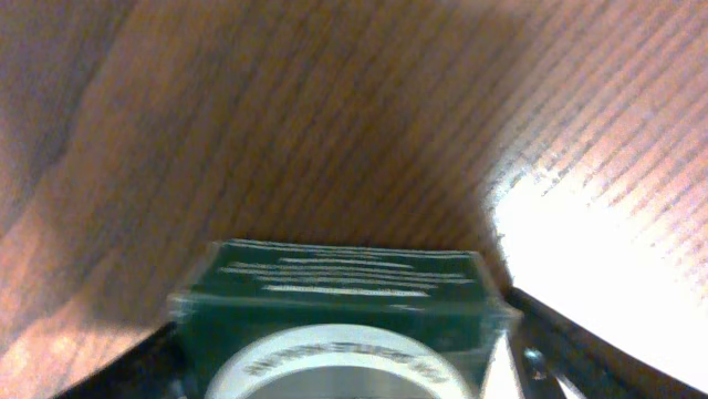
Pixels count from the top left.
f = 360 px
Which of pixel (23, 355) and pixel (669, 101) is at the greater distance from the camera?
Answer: pixel (23, 355)
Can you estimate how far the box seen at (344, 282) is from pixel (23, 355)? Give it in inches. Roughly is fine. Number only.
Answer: 4
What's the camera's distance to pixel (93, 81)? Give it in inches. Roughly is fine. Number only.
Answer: 3
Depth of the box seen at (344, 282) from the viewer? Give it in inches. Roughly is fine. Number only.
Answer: 3
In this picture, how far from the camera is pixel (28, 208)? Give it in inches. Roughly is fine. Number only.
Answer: 3
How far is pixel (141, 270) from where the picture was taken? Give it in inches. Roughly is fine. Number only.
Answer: 3
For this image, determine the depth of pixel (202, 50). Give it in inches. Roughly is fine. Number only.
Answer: 3
